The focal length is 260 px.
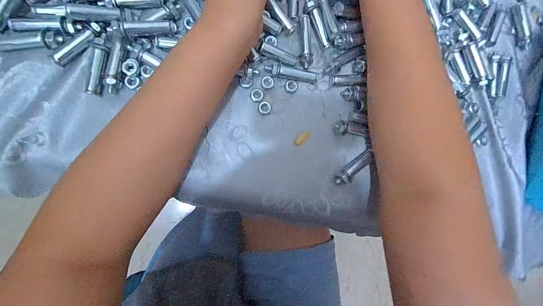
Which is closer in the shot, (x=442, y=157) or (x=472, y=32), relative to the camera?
(x=442, y=157)

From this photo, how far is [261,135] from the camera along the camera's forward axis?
26.8cm

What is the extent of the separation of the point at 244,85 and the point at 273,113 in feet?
0.133

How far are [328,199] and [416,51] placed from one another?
0.162m

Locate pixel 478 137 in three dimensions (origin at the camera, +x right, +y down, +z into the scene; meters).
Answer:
(0.246, -0.019, 0.308)

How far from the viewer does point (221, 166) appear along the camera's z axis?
26.0cm

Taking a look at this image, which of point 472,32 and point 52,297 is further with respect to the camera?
point 472,32

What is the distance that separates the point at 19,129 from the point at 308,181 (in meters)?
0.267

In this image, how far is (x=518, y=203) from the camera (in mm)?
298

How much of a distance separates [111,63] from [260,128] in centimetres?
15.0

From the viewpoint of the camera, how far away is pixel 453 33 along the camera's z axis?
308 mm

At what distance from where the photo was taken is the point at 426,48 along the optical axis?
230 millimetres

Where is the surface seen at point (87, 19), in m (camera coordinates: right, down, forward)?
(-0.162, -0.117, 0.228)

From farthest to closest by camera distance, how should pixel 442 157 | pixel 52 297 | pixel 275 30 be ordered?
1. pixel 275 30
2. pixel 442 157
3. pixel 52 297

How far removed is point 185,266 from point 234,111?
0.274 m

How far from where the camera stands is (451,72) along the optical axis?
0.304 meters

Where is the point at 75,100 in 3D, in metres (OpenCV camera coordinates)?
(-0.175, -0.047, 0.233)

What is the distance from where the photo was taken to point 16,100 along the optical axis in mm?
227

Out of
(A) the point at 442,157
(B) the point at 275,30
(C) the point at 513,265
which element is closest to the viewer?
(A) the point at 442,157

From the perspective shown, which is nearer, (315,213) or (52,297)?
(52,297)

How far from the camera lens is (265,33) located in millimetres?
269

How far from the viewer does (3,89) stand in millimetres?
226

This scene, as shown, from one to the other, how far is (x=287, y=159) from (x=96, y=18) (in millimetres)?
218
